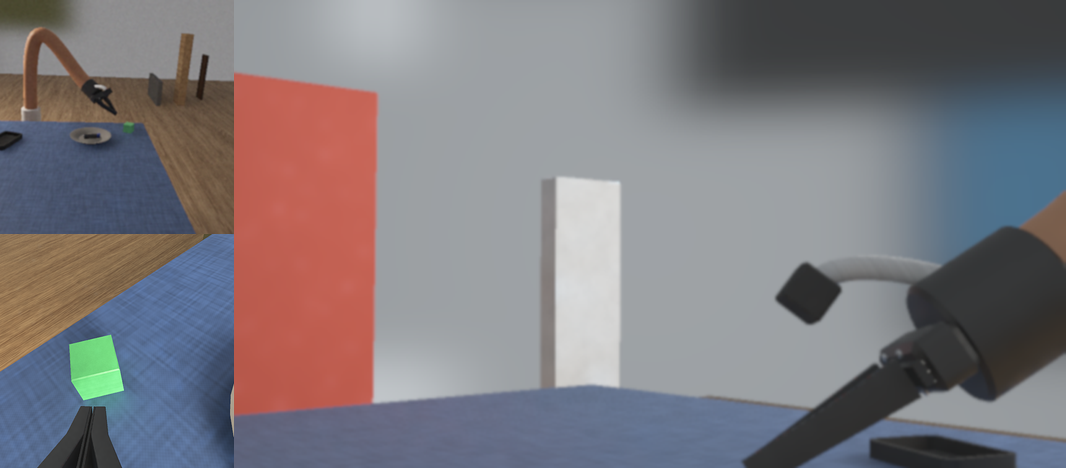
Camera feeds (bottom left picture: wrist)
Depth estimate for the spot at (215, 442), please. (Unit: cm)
13.1 cm
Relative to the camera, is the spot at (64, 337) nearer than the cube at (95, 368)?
no
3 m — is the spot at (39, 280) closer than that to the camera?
yes
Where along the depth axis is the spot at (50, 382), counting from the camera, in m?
0.176 m
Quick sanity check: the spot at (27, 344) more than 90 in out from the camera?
no
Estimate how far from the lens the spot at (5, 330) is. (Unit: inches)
47.1 in
